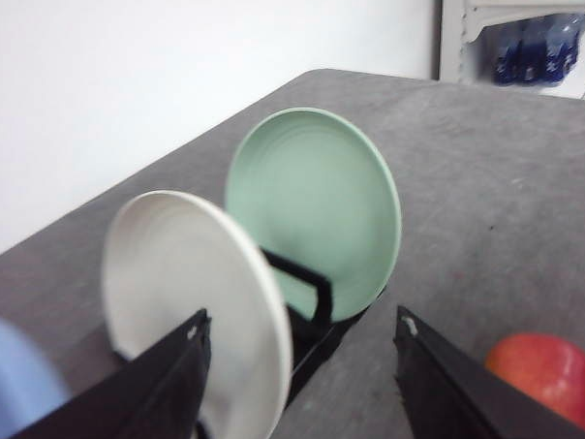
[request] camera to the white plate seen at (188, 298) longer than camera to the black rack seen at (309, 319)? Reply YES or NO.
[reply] NO
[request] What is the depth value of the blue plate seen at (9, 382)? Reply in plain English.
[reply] The depth is 205 millimetres.
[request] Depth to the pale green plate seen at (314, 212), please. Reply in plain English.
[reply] Somewhere near 439 millimetres.
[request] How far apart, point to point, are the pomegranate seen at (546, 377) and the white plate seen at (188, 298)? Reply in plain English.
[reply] 270 millimetres or so.
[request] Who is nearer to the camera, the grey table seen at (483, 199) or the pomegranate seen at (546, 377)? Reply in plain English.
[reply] Going with the pomegranate.
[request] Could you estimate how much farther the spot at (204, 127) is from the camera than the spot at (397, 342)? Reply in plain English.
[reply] Just about 716 millimetres.
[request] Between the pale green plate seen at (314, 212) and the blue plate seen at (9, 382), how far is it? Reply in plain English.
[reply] They're about 291 millimetres apart.
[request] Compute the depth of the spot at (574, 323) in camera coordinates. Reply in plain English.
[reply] Approximately 401 millimetres.
